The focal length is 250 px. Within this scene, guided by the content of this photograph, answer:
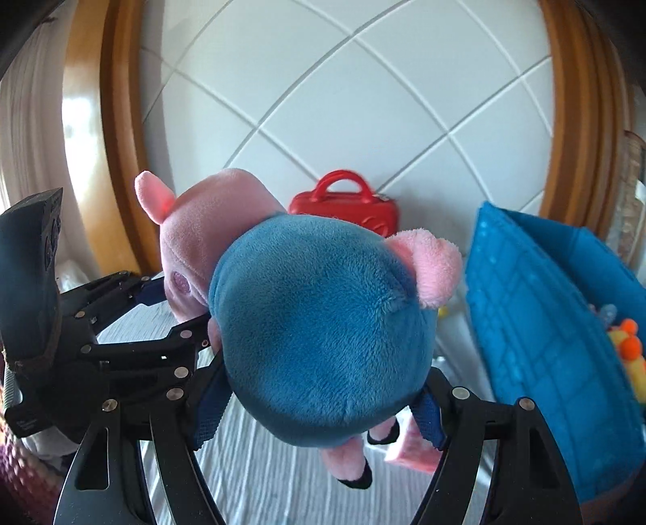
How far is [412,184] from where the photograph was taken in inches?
27.56

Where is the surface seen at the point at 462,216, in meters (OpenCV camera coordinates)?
(0.496, -0.200, 0.735)

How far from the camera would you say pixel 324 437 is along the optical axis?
72mm

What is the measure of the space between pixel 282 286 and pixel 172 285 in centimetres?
8.4

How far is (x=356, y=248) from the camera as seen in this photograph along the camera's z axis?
0.079 meters

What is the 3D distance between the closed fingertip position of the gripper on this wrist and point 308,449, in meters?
0.311

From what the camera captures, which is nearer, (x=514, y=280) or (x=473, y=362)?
(x=514, y=280)

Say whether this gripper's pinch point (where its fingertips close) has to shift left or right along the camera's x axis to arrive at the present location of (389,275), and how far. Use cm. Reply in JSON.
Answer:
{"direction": "right", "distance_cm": 2.0}

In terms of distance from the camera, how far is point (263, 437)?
341 mm

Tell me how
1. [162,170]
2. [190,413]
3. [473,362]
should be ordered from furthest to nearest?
[162,170]
[473,362]
[190,413]

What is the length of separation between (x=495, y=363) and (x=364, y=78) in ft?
2.504

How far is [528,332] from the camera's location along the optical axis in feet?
0.843

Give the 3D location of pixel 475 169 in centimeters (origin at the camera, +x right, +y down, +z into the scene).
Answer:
(51.4, -34.1, 63.8)

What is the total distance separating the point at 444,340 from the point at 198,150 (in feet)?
2.933

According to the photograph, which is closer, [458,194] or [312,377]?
[312,377]

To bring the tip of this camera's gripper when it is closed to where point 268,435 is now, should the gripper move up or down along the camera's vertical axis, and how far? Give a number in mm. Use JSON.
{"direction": "down", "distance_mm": 229}

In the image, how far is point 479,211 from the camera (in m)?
0.438

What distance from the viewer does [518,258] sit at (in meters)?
0.298

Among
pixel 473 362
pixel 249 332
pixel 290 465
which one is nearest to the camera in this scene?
pixel 249 332

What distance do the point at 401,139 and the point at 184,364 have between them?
2.480 ft

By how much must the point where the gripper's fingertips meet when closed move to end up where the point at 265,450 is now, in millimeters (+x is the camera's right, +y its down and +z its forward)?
(-86, 246, 192)

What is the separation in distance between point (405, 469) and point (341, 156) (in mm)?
765

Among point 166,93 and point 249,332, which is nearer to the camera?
point 249,332

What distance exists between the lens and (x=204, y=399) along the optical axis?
6.7 cm

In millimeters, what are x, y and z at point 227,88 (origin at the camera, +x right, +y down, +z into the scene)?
(-274, -565, 562)

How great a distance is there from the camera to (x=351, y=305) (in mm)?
72
